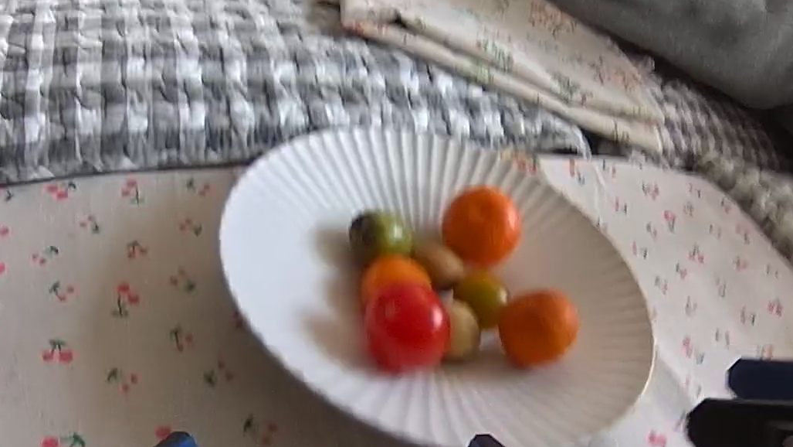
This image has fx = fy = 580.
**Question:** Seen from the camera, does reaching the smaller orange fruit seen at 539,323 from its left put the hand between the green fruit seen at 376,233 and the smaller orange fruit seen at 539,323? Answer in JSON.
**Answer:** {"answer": "yes"}

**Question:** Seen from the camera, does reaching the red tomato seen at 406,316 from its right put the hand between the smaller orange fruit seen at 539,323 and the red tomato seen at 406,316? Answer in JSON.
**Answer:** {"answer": "yes"}

